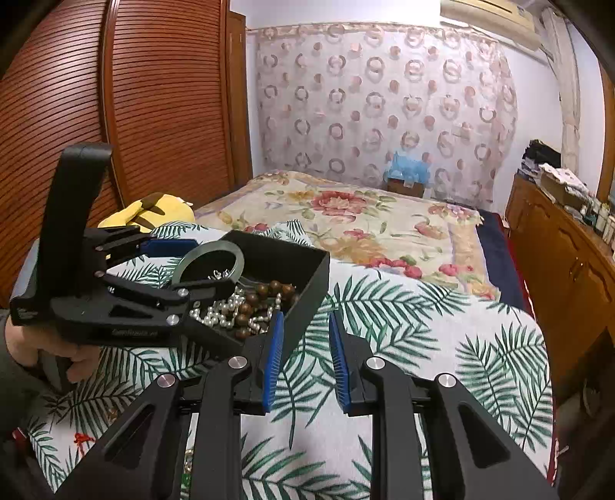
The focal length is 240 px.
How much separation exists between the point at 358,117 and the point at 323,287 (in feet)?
6.29

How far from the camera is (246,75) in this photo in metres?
1.65

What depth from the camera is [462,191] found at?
62.68 inches

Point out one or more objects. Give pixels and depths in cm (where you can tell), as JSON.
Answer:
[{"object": "slatted wooden wardrobe", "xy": [153, 100], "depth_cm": 66.7}, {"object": "bangle", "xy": [200, 254]}]

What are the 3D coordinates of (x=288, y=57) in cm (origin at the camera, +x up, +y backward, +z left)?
(177.7, -151.8, 15.5)

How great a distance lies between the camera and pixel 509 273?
67.0cm

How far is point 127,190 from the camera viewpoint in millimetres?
715

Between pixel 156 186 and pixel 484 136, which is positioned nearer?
pixel 156 186

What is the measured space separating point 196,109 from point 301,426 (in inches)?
50.07

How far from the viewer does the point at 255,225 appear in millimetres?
959

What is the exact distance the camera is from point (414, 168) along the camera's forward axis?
5.493 feet

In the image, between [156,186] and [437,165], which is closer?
[156,186]

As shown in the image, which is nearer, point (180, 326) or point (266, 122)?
point (180, 326)

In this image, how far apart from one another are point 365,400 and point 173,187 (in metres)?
1.15

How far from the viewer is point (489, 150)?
4.297 feet

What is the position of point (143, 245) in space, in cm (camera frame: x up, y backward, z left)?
(1.3, -17.4, 14.5)

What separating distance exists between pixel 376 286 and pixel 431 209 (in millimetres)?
1036

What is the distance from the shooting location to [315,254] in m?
0.24
